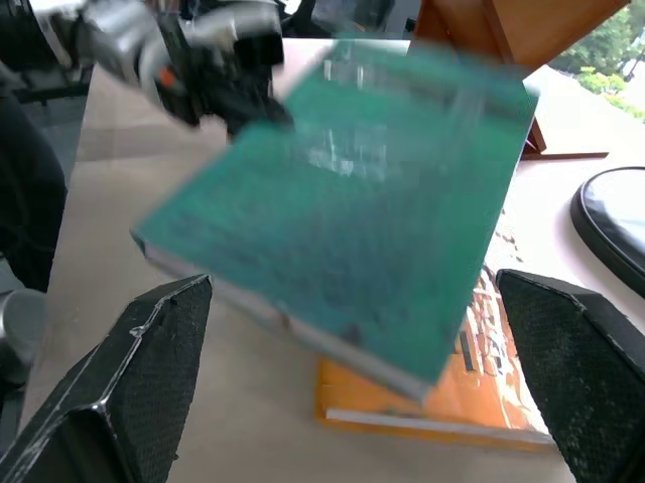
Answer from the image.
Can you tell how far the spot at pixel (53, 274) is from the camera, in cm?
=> 27.6 cm
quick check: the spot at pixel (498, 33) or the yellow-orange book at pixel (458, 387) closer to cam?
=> the yellow-orange book at pixel (458, 387)
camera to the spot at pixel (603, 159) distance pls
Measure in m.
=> 0.461 m
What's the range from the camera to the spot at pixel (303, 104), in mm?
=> 264 mm
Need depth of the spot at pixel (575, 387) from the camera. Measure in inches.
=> 2.8 in
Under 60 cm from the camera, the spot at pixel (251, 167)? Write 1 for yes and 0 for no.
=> 1
